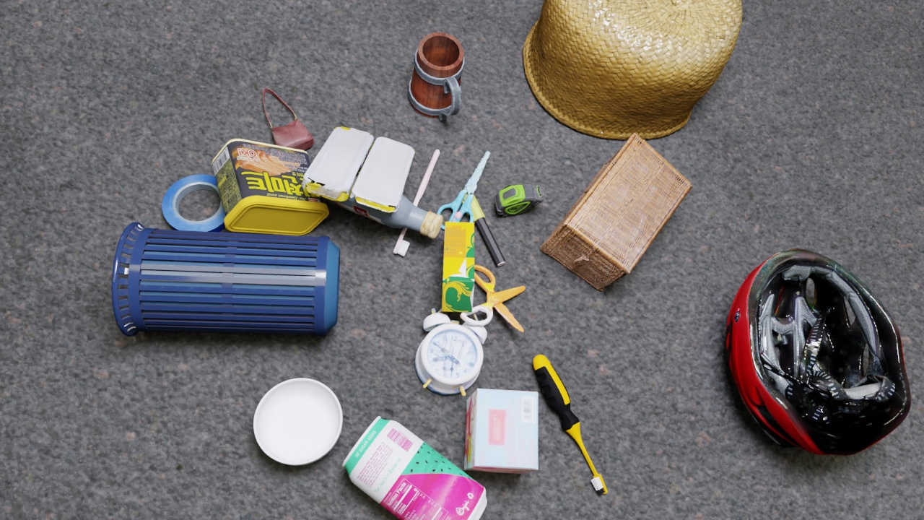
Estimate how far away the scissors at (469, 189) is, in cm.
96.6
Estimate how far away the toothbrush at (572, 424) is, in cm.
87.8
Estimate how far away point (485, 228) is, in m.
0.958
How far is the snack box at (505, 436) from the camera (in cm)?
82.8
